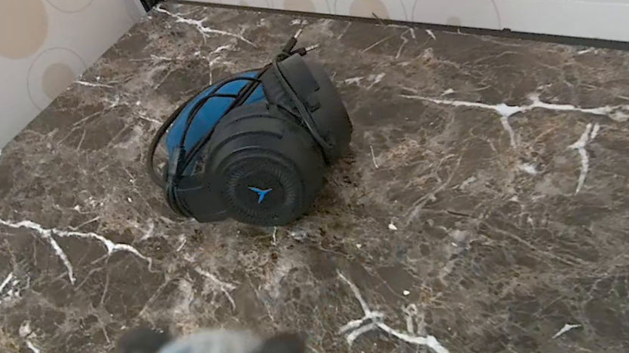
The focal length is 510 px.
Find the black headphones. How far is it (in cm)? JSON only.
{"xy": [259, 133], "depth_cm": 39.8}
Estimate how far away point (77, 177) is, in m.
0.610
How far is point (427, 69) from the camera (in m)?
0.524
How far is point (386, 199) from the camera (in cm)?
43.3
